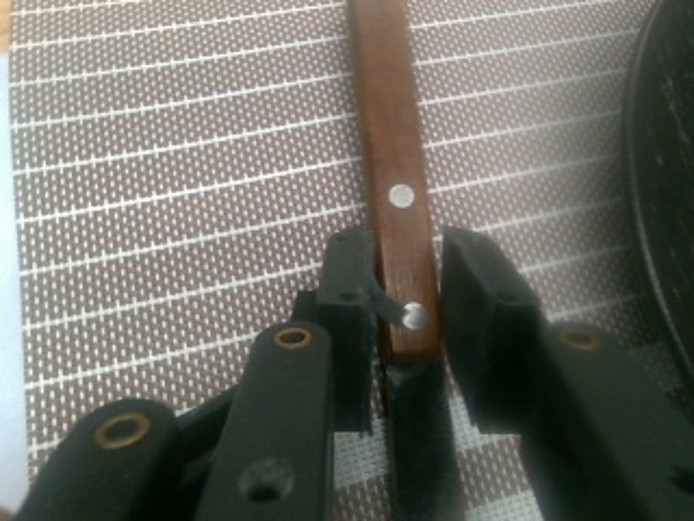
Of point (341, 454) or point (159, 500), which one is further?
point (341, 454)

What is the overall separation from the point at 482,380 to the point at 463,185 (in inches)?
2.34

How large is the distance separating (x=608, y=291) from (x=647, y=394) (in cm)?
6.2

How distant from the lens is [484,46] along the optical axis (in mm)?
135

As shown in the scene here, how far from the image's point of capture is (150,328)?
0.347 feet

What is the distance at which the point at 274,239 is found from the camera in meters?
0.114

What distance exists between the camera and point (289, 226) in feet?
0.377

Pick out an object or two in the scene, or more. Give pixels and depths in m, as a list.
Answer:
- knife (393, 183): 0.099 m

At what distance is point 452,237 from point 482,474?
0.162 ft

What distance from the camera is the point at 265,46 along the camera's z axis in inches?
5.17

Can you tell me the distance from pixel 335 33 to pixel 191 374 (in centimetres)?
10.0

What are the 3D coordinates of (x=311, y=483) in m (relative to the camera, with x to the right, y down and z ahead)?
(-0.004, 0.022, 0.047)

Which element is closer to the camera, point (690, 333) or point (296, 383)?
point (296, 383)

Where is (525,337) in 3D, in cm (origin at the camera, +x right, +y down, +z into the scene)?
(2.8, 1.2, 7.2)

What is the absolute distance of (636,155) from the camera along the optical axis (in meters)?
0.099

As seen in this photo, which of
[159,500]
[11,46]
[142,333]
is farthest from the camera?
[11,46]

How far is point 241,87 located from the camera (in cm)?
12.6

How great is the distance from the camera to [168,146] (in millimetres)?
120
